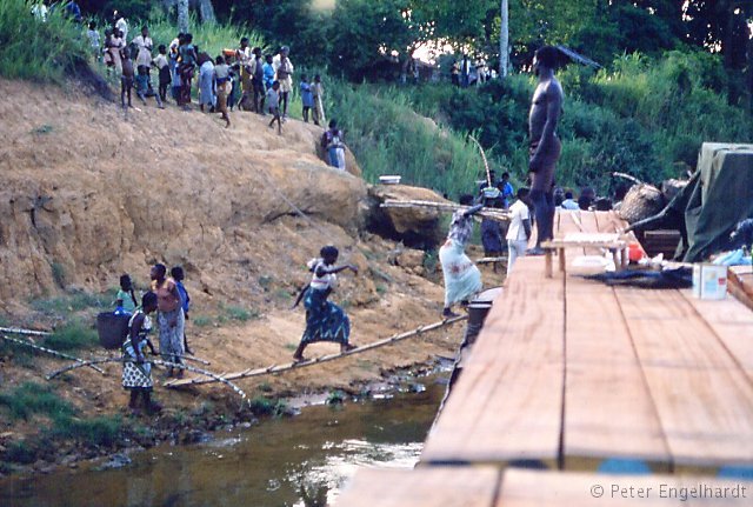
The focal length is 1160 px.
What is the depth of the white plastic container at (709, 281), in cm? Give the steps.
Opposite edges: (710, 263), (710, 300)
True size ~ 18.2 cm
Size in the image = 300 - 263 = 37 px
Depth = focal length * true size / size in the image = 1160 * 18.2 / 37 = 570.6 cm
